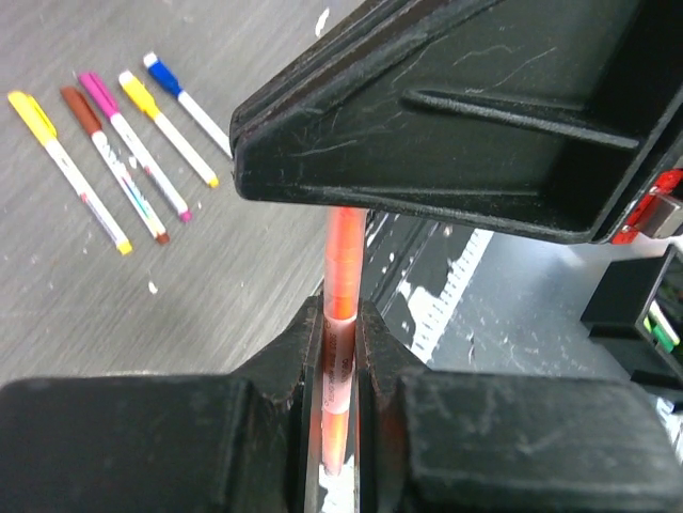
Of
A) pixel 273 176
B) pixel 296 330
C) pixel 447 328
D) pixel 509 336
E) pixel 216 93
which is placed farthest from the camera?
pixel 509 336

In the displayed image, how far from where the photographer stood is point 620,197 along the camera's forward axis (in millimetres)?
88

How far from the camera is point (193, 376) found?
0.117ft

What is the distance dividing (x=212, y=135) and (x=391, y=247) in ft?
0.653

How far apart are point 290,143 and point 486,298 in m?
0.430

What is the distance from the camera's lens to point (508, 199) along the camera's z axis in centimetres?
9.6

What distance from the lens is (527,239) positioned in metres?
0.496

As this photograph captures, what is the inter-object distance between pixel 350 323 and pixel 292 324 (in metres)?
0.018

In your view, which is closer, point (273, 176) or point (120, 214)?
point (273, 176)

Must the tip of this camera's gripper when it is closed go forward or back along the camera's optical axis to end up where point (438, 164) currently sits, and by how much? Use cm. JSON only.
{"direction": "back", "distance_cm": 6.4}

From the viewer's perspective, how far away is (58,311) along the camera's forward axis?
0.312m

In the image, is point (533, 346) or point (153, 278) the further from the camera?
point (533, 346)

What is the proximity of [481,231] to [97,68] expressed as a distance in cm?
40.2

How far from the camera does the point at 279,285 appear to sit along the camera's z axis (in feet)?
1.243

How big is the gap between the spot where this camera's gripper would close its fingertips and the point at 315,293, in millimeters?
243

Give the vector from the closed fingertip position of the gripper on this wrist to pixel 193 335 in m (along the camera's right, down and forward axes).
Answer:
(-0.121, 0.047, 0.197)

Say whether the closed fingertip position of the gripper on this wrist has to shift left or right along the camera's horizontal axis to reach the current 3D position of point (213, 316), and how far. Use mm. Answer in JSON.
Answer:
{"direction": "left", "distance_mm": 106}

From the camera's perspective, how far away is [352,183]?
0.083m

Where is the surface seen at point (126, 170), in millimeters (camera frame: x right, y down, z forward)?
(-176, -72, 339)

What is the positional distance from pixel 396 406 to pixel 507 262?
1.564ft

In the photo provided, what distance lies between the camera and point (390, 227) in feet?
1.405

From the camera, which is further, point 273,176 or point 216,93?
point 216,93

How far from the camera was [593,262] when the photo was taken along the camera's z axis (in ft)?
1.756

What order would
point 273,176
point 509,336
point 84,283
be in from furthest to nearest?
point 509,336 → point 84,283 → point 273,176

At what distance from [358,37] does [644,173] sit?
0.063 meters

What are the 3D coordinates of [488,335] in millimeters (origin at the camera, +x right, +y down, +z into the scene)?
(161, 84, 459)

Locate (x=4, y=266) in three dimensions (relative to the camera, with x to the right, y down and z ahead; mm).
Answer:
(-247, 6, 303)
